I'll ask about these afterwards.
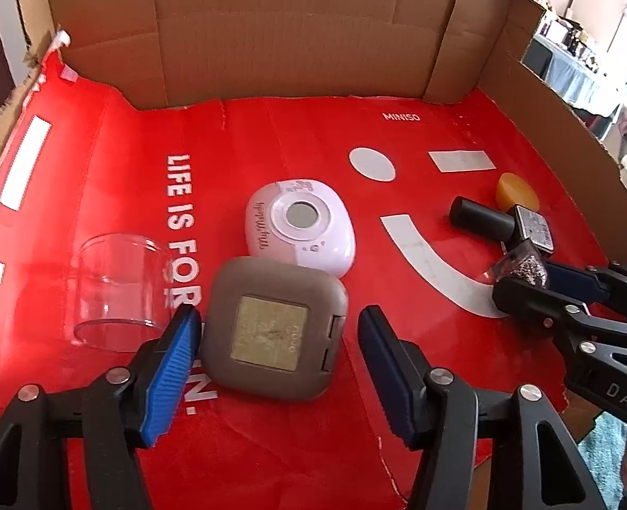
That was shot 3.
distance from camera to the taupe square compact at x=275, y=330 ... 10 centimetres
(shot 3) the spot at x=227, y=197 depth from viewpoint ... 16 centimetres
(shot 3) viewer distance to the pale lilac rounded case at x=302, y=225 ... 13 centimetres
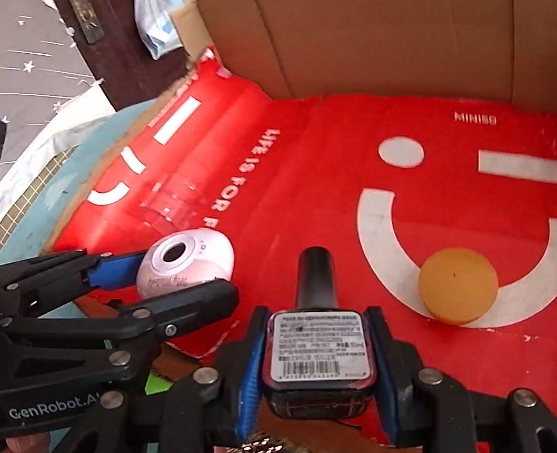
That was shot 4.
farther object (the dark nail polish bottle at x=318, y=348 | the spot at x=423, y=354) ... The spot at x=423, y=354
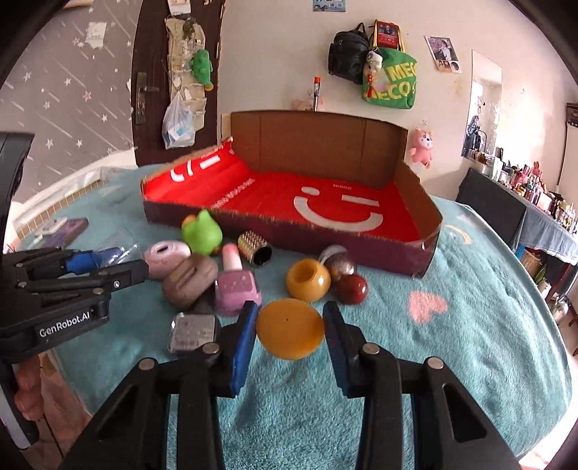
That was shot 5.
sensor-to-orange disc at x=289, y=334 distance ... 11 centimetres
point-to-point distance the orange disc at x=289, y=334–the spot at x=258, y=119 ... 43 centimetres
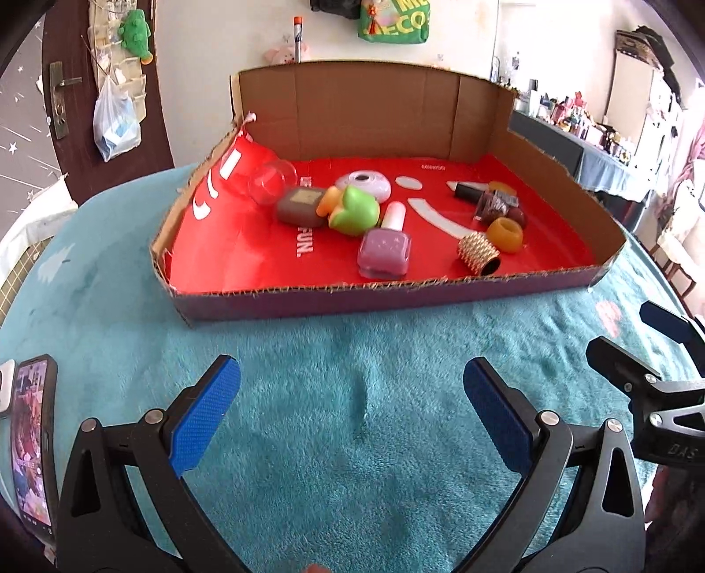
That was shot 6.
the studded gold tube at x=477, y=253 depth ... 19 centimetres
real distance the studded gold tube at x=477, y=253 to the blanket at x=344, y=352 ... 12 centimetres
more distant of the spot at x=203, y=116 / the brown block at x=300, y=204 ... The spot at x=203, y=116
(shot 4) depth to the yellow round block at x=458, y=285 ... 12 centimetres
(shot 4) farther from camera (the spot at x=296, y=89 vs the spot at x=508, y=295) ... The spot at x=296, y=89
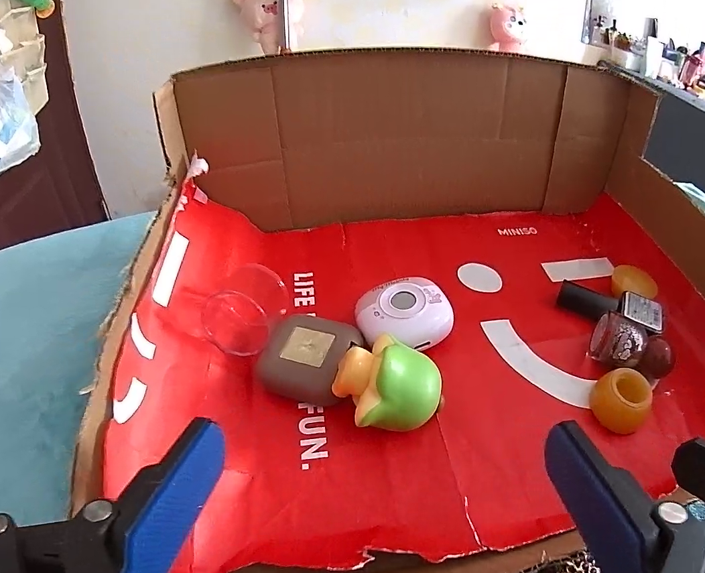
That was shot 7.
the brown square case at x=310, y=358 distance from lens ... 20 centimetres
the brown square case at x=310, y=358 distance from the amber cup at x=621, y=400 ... 16 centimetres
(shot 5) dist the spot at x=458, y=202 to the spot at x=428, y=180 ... 29 centimetres
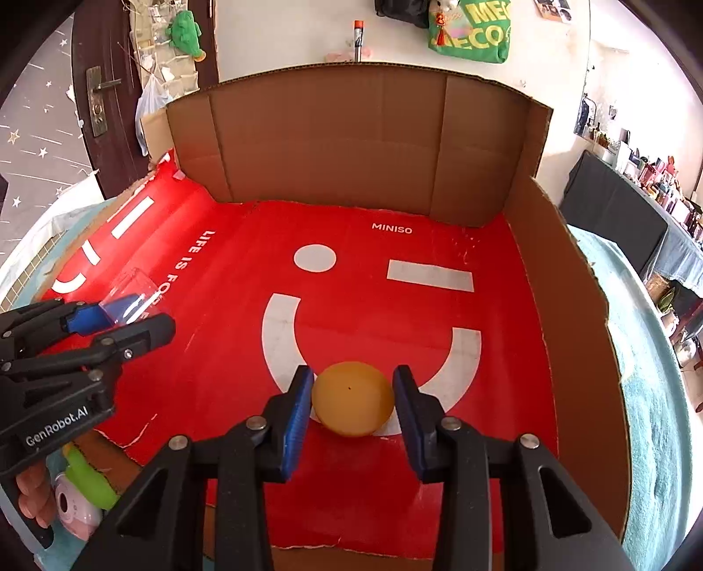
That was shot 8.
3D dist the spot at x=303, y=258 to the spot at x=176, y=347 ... 11 centimetres
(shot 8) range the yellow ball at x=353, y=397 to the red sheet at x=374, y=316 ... 7 centimetres
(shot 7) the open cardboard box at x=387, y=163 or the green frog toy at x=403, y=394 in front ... The green frog toy
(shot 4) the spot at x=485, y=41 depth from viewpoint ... 18 centimetres
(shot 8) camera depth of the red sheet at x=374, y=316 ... 17 centimetres
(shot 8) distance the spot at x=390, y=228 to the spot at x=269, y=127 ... 15 centimetres
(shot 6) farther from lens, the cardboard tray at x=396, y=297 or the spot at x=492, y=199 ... The spot at x=492, y=199
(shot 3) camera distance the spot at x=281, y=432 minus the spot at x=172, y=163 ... -6 centimetres
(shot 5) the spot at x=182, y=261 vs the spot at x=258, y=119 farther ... The spot at x=258, y=119
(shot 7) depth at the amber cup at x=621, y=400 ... 17 centimetres
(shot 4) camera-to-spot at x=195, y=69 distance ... 29 centimetres
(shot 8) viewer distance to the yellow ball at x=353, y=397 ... 11 centimetres
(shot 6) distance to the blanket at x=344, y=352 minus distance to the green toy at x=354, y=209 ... -5 centimetres
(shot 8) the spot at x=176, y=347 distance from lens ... 15 centimetres
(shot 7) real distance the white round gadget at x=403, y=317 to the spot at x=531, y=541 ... 13 centimetres
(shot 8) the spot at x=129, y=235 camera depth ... 19 centimetres
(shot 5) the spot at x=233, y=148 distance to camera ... 44 centimetres
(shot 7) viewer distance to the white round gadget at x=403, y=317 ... 21 centimetres
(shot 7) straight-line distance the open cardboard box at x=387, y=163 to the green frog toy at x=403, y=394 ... 19 centimetres
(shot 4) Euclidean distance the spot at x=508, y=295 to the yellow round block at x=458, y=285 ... 3 centimetres
